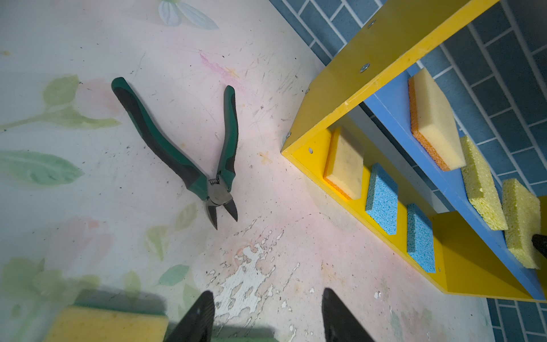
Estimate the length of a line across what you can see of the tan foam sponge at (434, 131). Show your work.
True size ≈ 12.7 cm
Edges: (417, 72), (446, 170)
Apparent size = √((446 - 417)² + (170 - 72)²) = 102 px
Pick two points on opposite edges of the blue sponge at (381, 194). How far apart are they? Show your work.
True size ≈ 12.1 cm
Edges: (380, 226), (383, 168)
Apparent size = √((383 - 380)² + (226 - 168)²) = 58 px
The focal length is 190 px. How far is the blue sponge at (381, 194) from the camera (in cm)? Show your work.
Depth = focal length · true size / apparent size = 190 · 12.1 / 58 = 39.6 cm
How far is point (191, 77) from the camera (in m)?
0.26
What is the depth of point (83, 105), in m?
0.18
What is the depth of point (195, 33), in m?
0.28
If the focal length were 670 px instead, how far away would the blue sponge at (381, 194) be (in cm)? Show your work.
Depth = focal length · true size / apparent size = 670 · 12.1 / 58 = 139.8 cm
